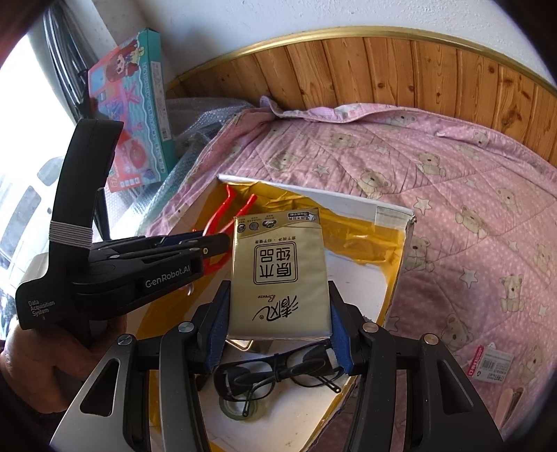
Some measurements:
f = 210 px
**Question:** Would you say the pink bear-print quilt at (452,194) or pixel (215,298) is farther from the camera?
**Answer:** the pink bear-print quilt at (452,194)

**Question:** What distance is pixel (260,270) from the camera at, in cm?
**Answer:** 11 centimetres

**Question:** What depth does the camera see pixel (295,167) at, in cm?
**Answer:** 38 centimetres

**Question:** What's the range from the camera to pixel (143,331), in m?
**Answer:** 0.21 metres

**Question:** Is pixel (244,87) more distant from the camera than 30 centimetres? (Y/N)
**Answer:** Y

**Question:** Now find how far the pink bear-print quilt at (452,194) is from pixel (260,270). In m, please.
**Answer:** 0.33 metres

